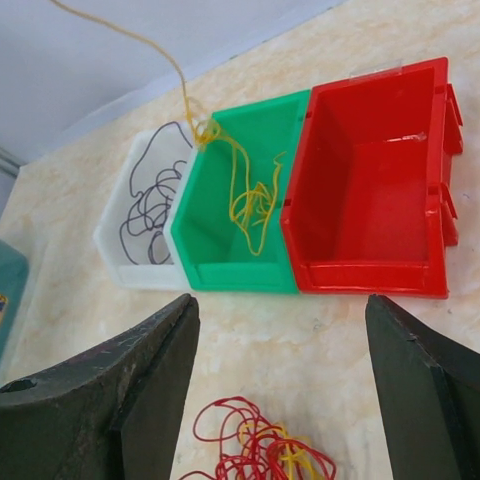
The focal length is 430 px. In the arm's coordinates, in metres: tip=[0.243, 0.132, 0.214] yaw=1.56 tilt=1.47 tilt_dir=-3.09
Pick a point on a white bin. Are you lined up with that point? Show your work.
White bin: pixel (143, 264)
Going straight down, the gripper lands at: (433, 413)
Offset right in the picture ≈ -0.263 m
Offset up in the picture ≈ 0.165 m
Picture right, in the arm's axes = (cos(yaw), sin(yaw)) = (cos(1.56), sin(1.56)) = (0.011, 1.000)
Picture up, in the arm's axes = (-sin(yaw), cos(yaw)) = (-1.000, 0.011)
Move = offset right × picture right + offset up × picture up = -0.263 × (0.011, 1.000) + 0.165 × (-1.000, 0.011) = (-0.168, -0.261) m
Target = tip + move = (0.243, 0.132) + (-0.168, -0.261) = (0.075, -0.129) m
Distance to move = √((-0.168)² + (-0.261)²) = 0.310 m
Lined up (within 0.02 m)? 0.310 ≥ 0.02, so no
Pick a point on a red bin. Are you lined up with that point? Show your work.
Red bin: pixel (367, 215)
Going straight down, the gripper lands at: (433, 413)
Offset right in the picture ≈ -0.029 m
Offset up in the picture ≈ 0.173 m
Picture right, in the arm's axes = (cos(yaw), sin(yaw)) = (cos(1.56), sin(1.56)) = (0.011, 1.000)
Picture up, in the arm's axes = (-sin(yaw), cos(yaw)) = (-1.000, 0.011)
Move = offset right × picture right + offset up × picture up = -0.029 × (0.011, 1.000) + 0.173 × (-1.000, 0.011) = (-0.173, -0.027) m
Target = tip + move = (0.243, 0.132) + (-0.173, -0.027) = (0.070, 0.105) m
Distance to move = √((-0.173)² + (-0.027)²) = 0.175 m
Lined up (within 0.02 m)? 0.175 ≥ 0.02, so no
